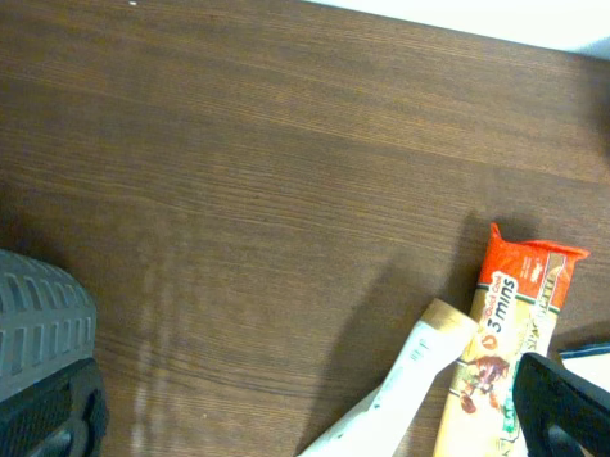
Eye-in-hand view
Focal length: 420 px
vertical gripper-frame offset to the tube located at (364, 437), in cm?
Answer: down: 26.1 cm
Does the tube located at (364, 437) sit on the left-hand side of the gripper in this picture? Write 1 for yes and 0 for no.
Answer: 0
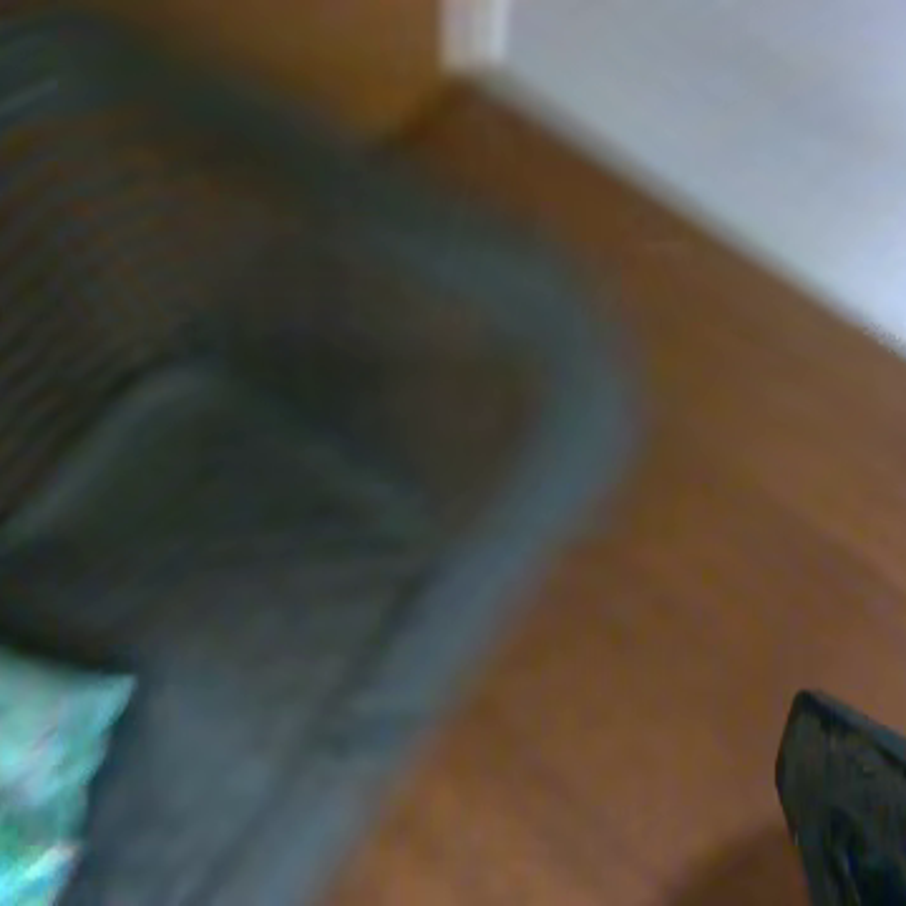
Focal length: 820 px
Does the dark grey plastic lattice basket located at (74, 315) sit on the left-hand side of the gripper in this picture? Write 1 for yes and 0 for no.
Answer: 1
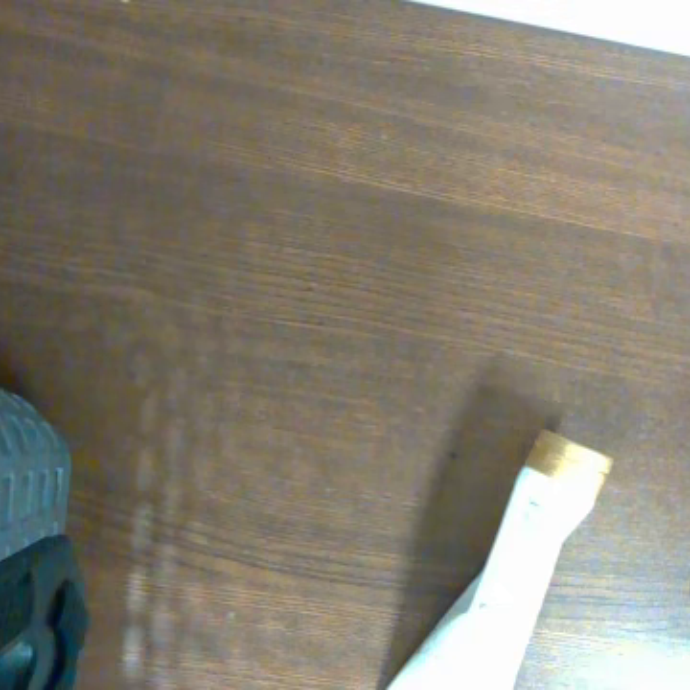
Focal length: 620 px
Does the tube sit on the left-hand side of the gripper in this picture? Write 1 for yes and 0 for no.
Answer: 0
